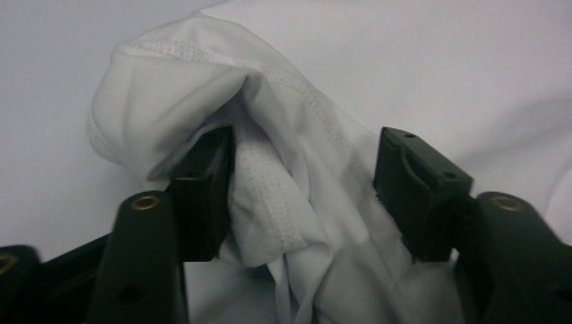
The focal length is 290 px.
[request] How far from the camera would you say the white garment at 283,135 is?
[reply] 8.7 centimeters
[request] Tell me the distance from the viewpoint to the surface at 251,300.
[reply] 8.3 centimeters
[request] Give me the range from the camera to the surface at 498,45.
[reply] 13.5 centimeters
